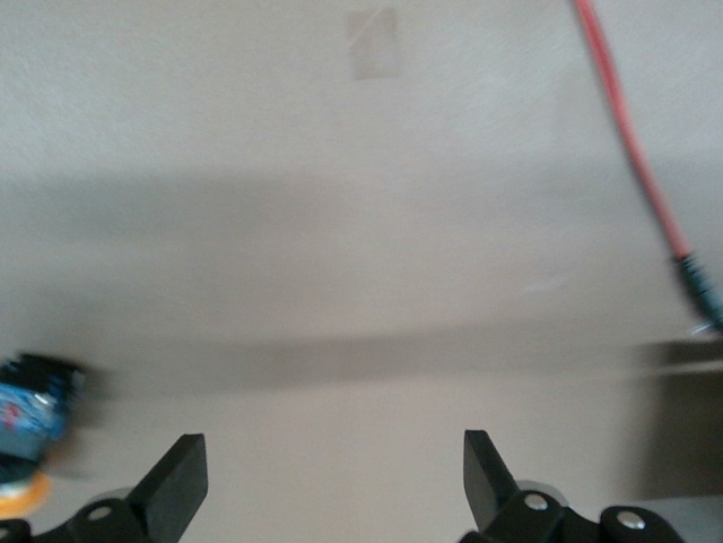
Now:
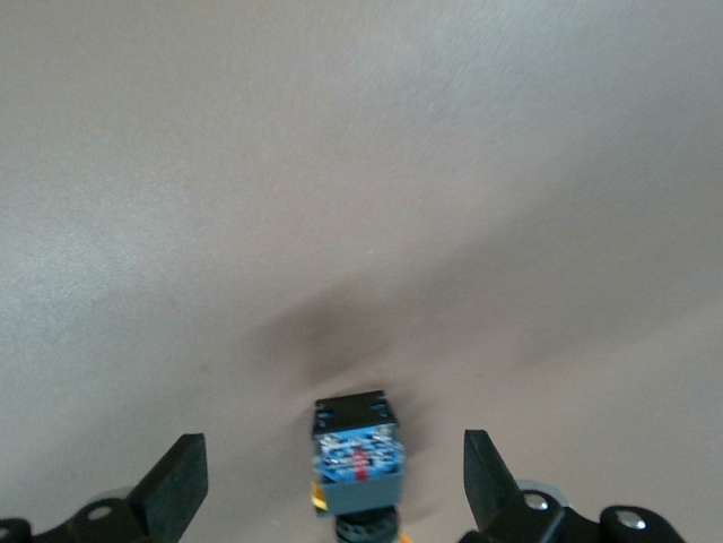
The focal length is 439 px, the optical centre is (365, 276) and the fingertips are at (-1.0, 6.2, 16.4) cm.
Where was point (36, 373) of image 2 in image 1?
out of view
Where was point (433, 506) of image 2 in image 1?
[93, 472]
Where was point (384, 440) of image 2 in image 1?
[37, 407]
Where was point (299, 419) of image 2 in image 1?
out of view
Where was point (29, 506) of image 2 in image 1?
out of view
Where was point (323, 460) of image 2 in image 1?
out of view
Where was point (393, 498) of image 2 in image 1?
[29, 453]
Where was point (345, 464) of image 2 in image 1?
out of view
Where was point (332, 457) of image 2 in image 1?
out of view
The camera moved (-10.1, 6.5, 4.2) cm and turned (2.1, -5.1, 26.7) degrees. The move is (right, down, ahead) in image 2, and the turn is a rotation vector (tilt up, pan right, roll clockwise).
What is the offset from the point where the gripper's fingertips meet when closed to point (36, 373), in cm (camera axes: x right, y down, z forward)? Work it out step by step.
Match in image 1: out of view, so can't triangulate
Depth ≈ 17.9 cm
Right of the camera ≈ -13.6 cm
Down from the camera ≈ 4.0 cm
Offset = (right, down, depth) − fingertips = (-13.6, 4.0, 17.9) − (-1.0, 6.2, 16.4) = (-12.6, -2.2, 1.5) cm
Is that point where the fingertips would close? no
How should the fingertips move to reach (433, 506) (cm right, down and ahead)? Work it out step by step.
Match in image 1: (93, 472)
Lens distortion: small
Corrected for the turn = (93, 472) rotated by (-2.1, 5.1, -26.7) degrees = (254, 574)
Shift in x = 254 − 433 = -179 px
Pixels from centre = 254 − 365 = -111 px
Depth = (focal length × move right − pixels from centre × move ahead) / shift = (439 × (-10.1) − (-111) × 4.2) / (-179) = (-4433.9 − (-466.2)) / (-179) = -3967.7 / (-179) = 22.2 cm
Right of the camera = (x − centre x) × depth / focal length = (433 − 365) × 22.2 / 439 = 3.4 cm
Down from the camera = (y − centre y) × depth / focal length = (506 − 276) × 22.2 / 439 = 11.6 cm
Offset = (right, down, depth) − fingertips = (3.4, 11.6, 22.2) − (-1.0, 6.2, 16.4) = (4.4, 5.4, 5.8) cm
Is that point where the fingertips would close? no
